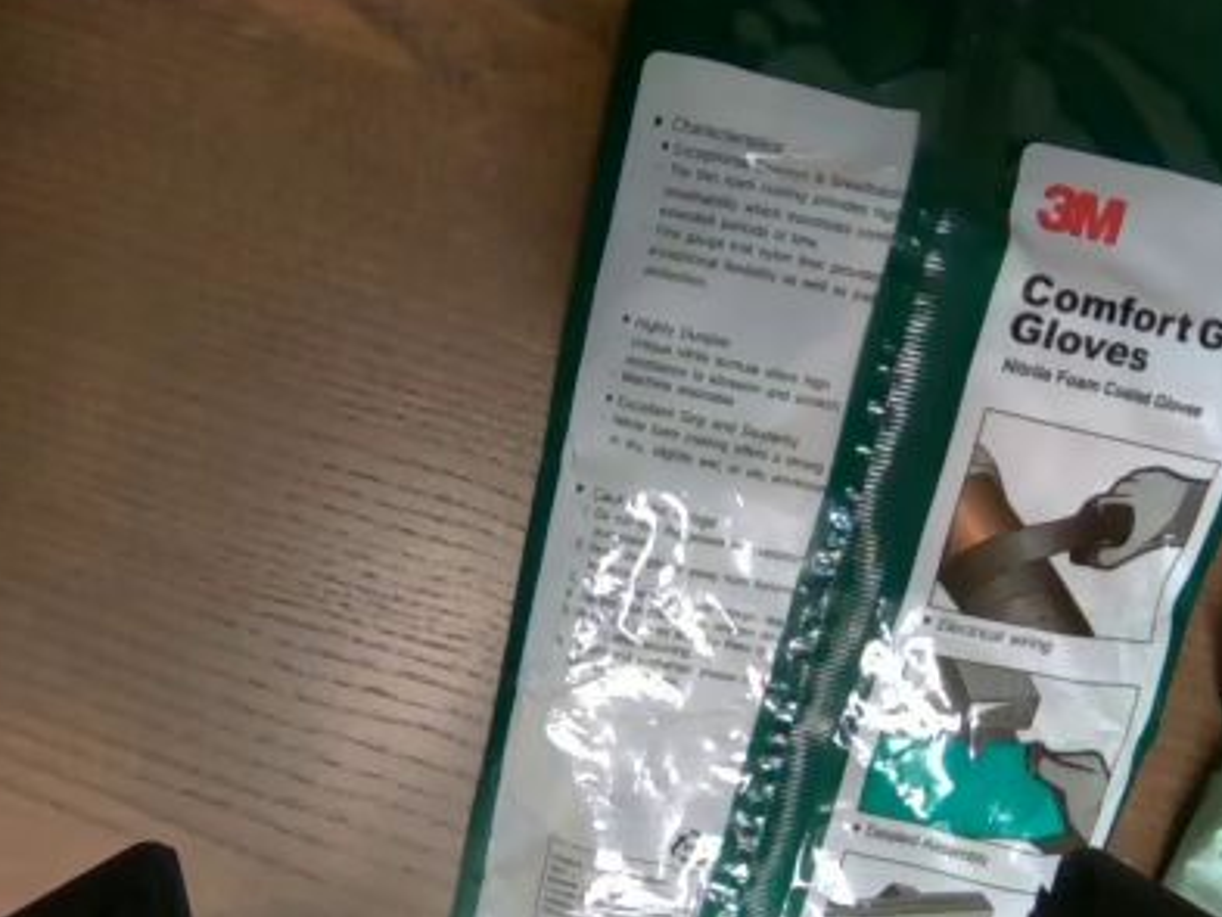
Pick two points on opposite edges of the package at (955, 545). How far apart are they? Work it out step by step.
True size ≈ 13.0 cm
Endpoints: (541, 465), (1191, 592)
Apparent size = √((1191 − 541)² + (592 − 465)²) = 662 px
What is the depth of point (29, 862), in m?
0.242
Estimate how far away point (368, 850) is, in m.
0.236
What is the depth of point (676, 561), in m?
0.197
